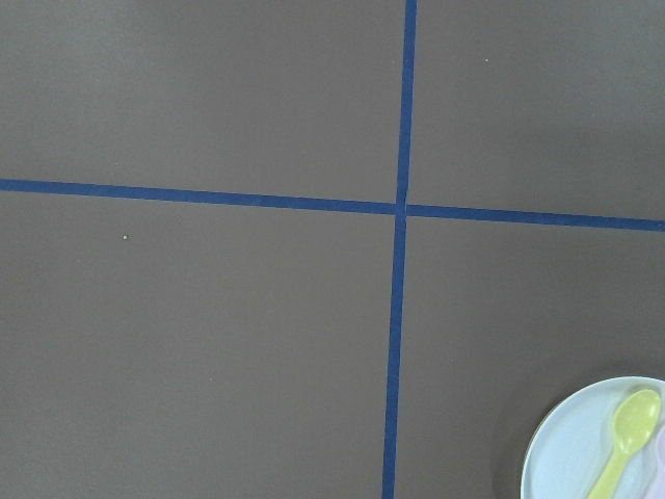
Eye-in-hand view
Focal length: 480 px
**What is the depth value of the point at (660, 103)?
A. 606 millimetres
B. 864 millimetres
C. 1233 millimetres
D. 425 millimetres**
D

**Quick one: depth of the point at (426, 74)?
A. 894 millimetres
B. 95 millimetres
C. 424 millimetres
D. 201 millimetres**
C

**Work out how far the point at (30, 53) is from the point at (426, 74).
A. 169 millimetres
B. 347 millimetres**
B

**What's the z-distance of the point at (30, 53) from the camera?
A. 278 millimetres
B. 420 millimetres**
B

